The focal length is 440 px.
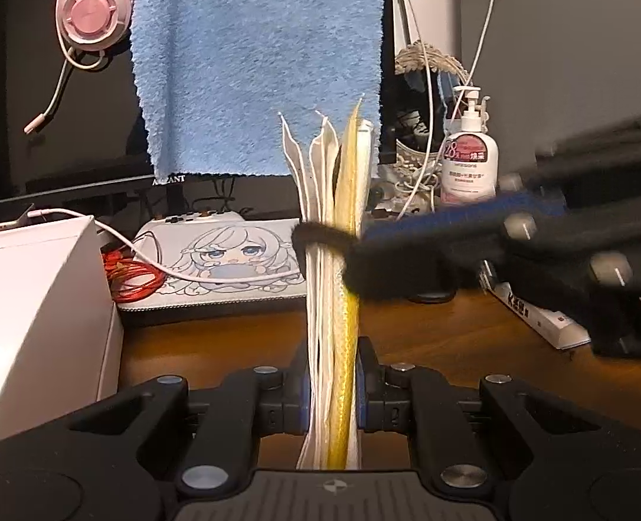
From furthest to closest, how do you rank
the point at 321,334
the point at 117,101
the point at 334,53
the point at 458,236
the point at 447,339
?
the point at 334,53, the point at 117,101, the point at 447,339, the point at 321,334, the point at 458,236

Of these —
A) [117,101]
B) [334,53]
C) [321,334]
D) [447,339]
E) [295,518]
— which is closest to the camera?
[295,518]

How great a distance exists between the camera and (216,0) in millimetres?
427

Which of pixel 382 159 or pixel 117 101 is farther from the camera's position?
pixel 382 159

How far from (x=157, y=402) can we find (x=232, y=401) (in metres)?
0.02

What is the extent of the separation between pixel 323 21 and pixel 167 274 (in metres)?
0.35

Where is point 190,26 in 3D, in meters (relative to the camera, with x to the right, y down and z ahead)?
(-0.149, -0.263, 0.431)

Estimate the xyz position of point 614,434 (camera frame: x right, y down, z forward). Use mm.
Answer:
(53, 32, 63)

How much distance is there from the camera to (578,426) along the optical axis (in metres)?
0.07

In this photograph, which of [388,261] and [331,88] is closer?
[388,261]

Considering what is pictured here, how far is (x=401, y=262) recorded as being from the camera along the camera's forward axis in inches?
4.12

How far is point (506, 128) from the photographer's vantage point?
1.755 ft

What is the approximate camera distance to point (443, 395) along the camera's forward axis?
0.09m

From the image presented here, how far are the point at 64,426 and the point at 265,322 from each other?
0.31 metres

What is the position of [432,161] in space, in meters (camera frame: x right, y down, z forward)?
(0.145, -0.129, 0.549)

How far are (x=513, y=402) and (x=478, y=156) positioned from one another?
1.479 ft

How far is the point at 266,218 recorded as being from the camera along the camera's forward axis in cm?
60.0

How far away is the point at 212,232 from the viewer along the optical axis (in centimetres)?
48.6

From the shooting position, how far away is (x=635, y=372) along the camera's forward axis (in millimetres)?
274

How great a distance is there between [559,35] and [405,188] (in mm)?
296

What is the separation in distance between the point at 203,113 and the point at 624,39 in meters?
0.47

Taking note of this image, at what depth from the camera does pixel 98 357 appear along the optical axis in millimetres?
264
